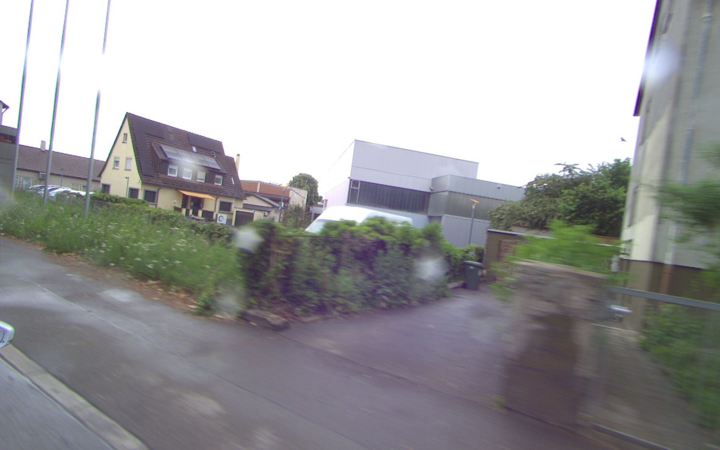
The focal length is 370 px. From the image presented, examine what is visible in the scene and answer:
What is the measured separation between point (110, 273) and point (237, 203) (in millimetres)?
46308

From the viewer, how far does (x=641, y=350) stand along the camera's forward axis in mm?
6907

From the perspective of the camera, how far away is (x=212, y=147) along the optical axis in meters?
48.7

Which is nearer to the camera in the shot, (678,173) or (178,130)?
(678,173)

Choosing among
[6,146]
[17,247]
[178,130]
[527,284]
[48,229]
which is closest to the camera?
[527,284]

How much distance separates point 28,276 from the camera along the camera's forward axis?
19.7 feet

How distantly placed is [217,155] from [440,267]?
4450cm

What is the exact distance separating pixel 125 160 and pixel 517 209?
39.7 metres

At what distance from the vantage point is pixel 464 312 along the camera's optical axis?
9103 millimetres

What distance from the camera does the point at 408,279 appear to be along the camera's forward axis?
8731 millimetres

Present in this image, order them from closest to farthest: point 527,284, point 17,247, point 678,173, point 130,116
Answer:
point 527,284 → point 678,173 → point 17,247 → point 130,116

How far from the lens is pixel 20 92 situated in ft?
45.0

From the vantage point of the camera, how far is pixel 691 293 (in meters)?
6.91

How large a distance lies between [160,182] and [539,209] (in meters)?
37.0

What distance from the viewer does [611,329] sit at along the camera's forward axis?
3.14 meters

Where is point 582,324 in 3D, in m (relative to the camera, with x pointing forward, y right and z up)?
(3.12, 1.86, -0.73)

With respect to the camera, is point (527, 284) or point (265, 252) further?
point (265, 252)

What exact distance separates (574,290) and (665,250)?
6.90 metres

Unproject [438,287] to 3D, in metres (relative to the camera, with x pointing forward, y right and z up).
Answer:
(11.01, 2.28, -1.51)

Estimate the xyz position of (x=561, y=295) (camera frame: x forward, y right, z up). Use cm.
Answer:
(324, 175, -51)

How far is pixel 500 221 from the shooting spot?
27.9 m

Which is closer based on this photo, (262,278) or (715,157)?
(715,157)

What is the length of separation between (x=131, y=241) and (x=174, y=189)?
122 ft
